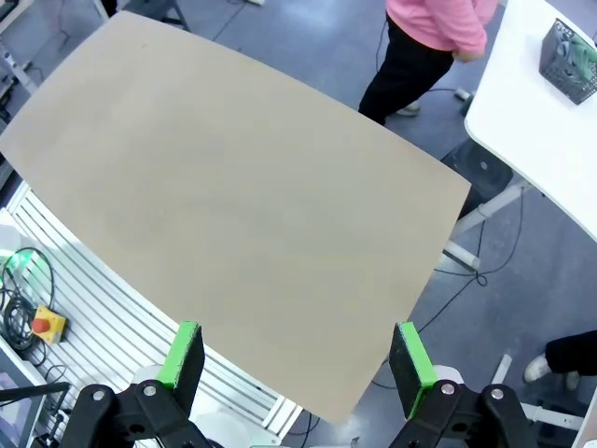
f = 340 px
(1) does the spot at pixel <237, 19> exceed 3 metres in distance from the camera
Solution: nope
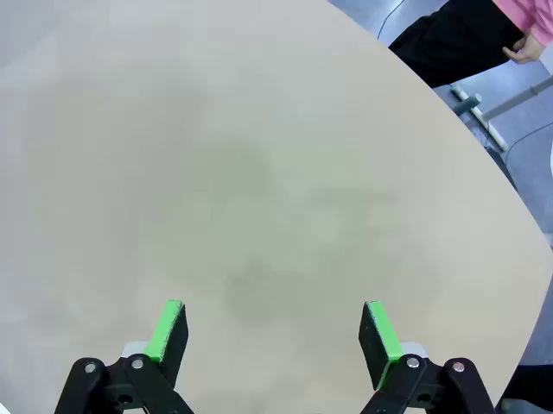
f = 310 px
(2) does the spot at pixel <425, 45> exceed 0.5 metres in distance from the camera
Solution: yep
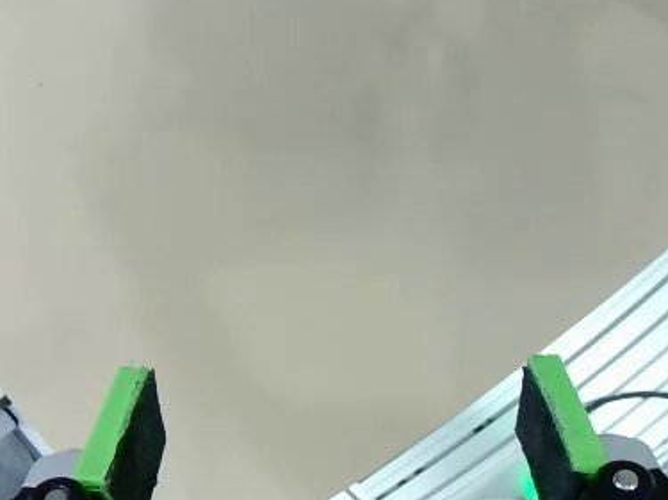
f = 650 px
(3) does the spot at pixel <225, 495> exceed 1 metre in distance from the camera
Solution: nope
